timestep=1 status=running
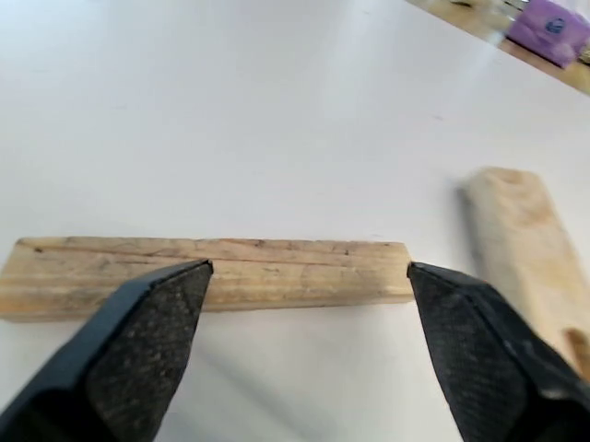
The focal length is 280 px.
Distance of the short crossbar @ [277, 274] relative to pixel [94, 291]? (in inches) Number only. 2.4
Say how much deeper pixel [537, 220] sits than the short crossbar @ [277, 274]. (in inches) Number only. 1.6
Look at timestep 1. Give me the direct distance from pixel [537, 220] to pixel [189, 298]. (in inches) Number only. 6.8
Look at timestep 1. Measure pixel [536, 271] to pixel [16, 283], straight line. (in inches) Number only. 7.9
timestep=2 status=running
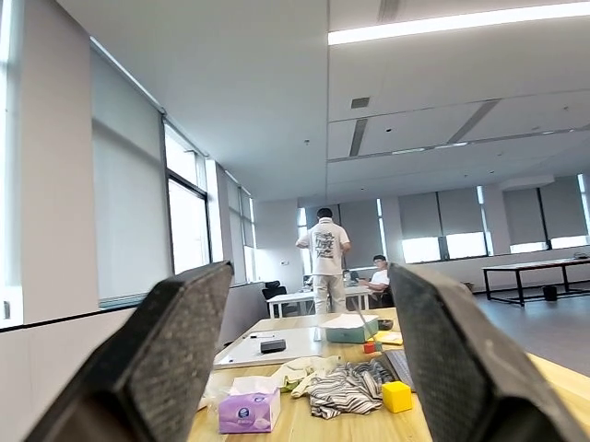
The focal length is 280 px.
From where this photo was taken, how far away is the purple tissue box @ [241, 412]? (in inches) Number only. 21.5
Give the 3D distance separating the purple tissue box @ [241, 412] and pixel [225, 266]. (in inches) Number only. 22.4
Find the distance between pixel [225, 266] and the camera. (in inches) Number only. 3.5
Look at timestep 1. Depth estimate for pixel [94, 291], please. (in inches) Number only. 3.6
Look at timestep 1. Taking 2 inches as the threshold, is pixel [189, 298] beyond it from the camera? Yes
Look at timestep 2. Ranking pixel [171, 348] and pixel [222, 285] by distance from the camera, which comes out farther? pixel [222, 285]
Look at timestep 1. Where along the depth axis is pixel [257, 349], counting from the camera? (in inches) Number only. 4.1
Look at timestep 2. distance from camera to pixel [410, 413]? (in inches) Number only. 20.9
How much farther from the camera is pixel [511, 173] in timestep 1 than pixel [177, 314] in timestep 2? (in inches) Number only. 3.9
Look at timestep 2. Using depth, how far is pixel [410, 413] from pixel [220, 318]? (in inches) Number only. 23.0
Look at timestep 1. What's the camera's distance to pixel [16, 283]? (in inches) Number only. 3.5
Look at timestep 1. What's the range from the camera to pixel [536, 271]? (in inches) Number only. 5.0
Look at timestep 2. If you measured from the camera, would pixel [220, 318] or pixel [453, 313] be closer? pixel [453, 313]
